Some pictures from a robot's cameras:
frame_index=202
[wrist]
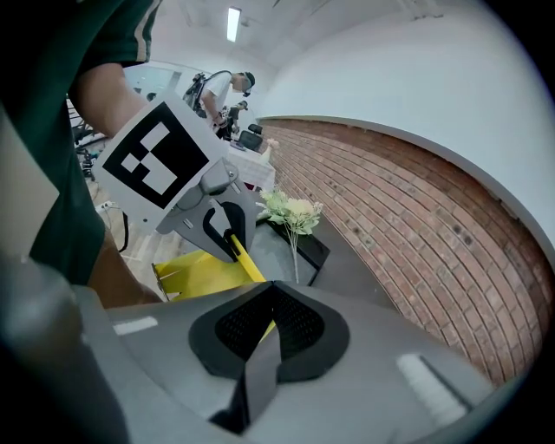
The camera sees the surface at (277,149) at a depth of 191.4 cm.
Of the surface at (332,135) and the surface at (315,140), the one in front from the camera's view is the surface at (332,135).
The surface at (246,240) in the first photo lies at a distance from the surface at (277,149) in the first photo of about 205.5 cm.
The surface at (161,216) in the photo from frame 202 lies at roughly 7.8 cm from the camera.
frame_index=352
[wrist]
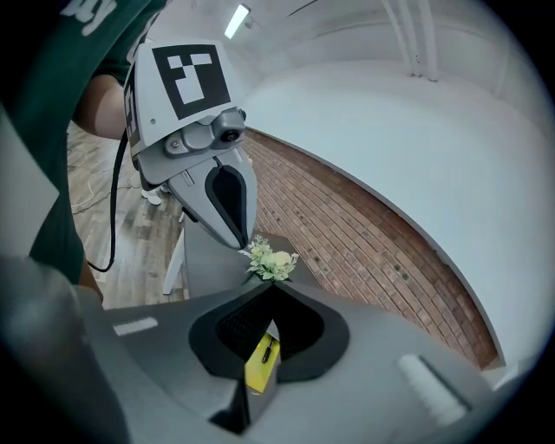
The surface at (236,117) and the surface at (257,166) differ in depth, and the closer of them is the surface at (236,117).
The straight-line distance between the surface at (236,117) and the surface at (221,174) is 6.3 cm.
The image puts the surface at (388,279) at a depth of 60.8 cm.
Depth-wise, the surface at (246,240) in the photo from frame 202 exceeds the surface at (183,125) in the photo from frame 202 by 11.9 cm.
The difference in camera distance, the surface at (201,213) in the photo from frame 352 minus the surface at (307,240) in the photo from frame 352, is -92.5 cm.
